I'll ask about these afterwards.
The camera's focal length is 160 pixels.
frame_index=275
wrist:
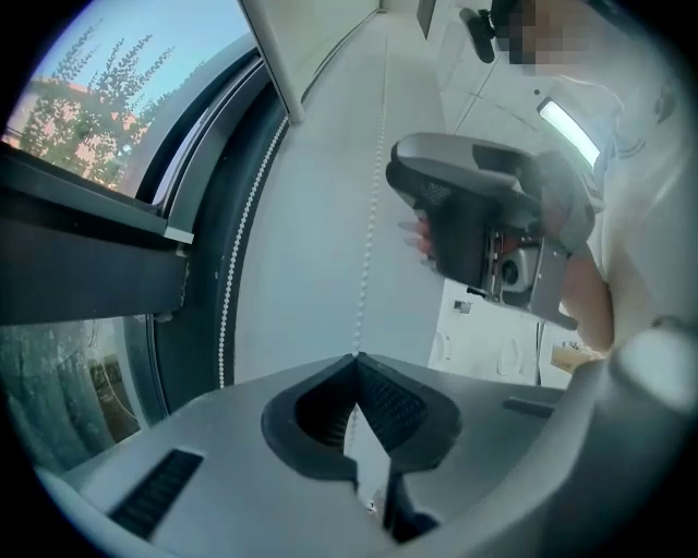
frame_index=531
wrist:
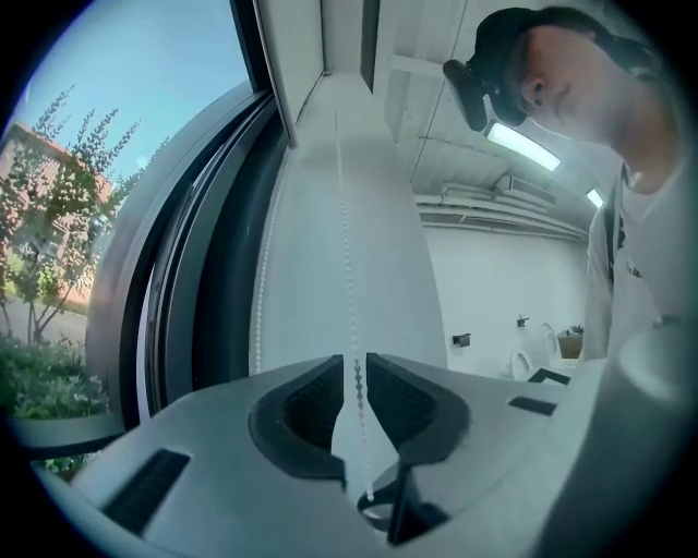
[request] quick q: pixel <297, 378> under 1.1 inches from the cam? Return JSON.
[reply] {"value": false}
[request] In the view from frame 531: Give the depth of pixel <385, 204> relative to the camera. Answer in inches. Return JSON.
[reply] {"value_in": 8.9}
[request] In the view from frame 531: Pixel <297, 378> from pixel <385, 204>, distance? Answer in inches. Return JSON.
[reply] {"value_in": 9.2}
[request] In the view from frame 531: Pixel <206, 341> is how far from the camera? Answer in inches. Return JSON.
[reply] {"value_in": 5.2}
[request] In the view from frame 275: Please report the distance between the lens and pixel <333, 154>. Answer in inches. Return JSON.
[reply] {"value_in": 7.0}
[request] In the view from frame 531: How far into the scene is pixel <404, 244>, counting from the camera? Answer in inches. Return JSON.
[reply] {"value_in": 8.1}
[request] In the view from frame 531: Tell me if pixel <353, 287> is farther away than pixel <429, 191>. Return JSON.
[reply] {"value": false}
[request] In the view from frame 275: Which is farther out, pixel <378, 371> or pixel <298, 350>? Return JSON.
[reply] {"value": "pixel <298, 350>"}
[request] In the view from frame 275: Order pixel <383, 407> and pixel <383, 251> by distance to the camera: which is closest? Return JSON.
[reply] {"value": "pixel <383, 407>"}
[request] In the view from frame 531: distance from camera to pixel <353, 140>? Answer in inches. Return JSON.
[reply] {"value_in": 11.2}
